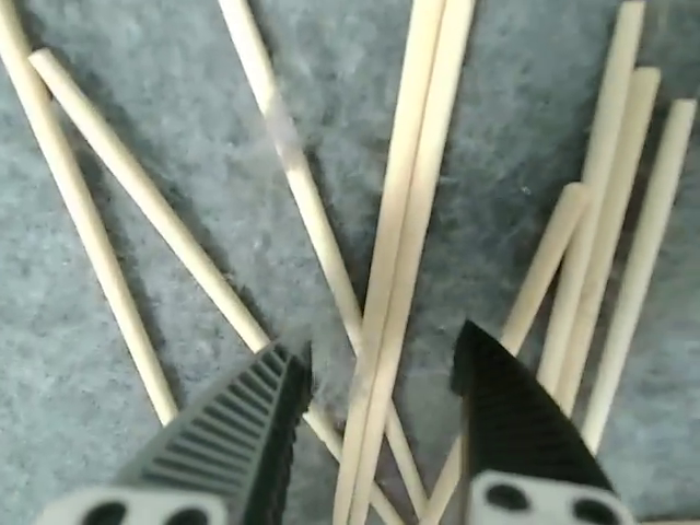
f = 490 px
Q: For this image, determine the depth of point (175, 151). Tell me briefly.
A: Roughly 4.5in from the viewpoint.
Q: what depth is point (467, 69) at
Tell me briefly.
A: Depth: 4.2in.
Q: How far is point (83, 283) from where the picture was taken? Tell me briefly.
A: 5.2in, roughly.
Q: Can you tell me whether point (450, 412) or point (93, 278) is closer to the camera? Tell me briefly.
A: Point (93, 278) is nearer the lens.
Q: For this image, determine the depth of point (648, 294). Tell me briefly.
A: It's about 5.1in away.
